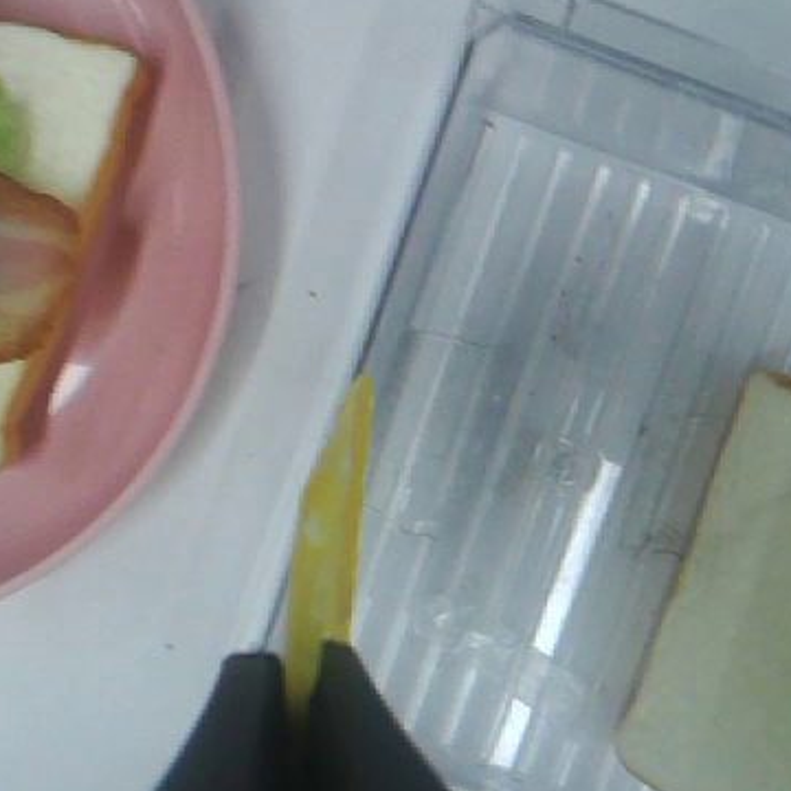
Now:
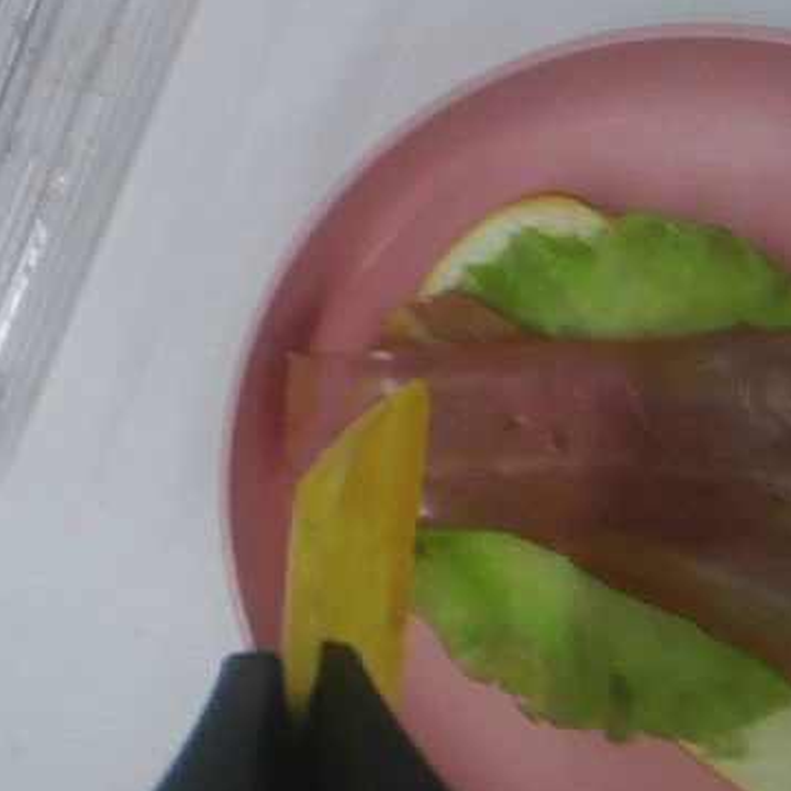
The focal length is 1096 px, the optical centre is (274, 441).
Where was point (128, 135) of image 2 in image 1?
out of view
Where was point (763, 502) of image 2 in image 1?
out of view
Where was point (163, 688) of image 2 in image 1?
out of view
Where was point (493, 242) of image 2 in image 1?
out of view
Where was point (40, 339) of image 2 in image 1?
out of view
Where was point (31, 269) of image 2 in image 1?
out of view
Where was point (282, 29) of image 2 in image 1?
out of view
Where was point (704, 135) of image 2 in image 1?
out of view
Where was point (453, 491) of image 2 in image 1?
out of view
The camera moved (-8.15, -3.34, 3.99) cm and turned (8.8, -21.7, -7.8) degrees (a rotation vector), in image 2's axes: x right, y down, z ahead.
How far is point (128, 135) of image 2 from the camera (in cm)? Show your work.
Same point in image 1: out of view, so can't triangulate
Estimated depth ≈ 33.4 cm
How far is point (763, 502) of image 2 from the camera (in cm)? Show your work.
Same point in image 1: out of view, so can't triangulate
Estimated depth ≈ 22.5 cm
